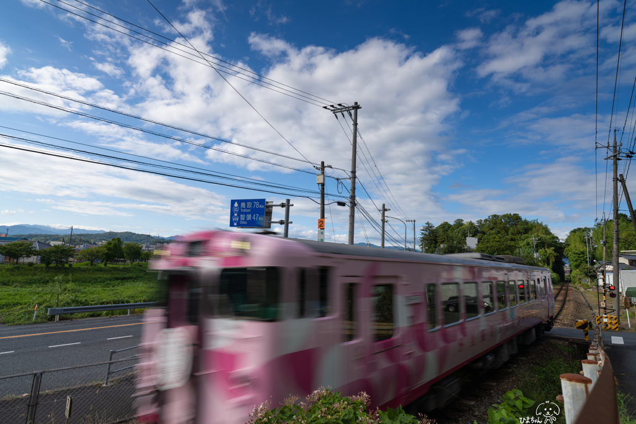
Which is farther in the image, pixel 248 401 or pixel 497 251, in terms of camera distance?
pixel 497 251

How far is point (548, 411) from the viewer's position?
5520 millimetres

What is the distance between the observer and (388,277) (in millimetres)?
5133

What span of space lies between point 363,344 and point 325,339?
0.76 meters

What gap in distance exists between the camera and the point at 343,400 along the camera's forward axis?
2.93 metres

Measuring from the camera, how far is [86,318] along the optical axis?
19219mm

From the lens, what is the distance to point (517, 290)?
35.8 feet

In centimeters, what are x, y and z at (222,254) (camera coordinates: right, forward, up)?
(-107, 399, -47)

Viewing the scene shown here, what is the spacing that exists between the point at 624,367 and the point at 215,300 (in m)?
12.4

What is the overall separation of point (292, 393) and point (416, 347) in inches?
104

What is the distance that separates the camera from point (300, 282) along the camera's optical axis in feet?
12.6

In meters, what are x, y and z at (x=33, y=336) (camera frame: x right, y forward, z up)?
(-11.28, 14.12, -4.92)

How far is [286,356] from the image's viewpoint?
355 cm

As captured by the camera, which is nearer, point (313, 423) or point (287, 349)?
point (313, 423)

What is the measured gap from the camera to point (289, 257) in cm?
374

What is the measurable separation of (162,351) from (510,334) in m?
9.33

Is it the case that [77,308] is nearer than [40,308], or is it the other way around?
[77,308]

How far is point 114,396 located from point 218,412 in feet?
15.0

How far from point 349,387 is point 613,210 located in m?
26.3

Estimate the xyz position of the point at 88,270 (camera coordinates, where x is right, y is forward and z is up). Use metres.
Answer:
(-25.65, 39.84, -6.59)

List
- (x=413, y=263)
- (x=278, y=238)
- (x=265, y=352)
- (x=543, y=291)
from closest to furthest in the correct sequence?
(x=265, y=352)
(x=278, y=238)
(x=413, y=263)
(x=543, y=291)

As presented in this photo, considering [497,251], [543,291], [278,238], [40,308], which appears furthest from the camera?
[497,251]

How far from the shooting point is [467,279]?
764 cm
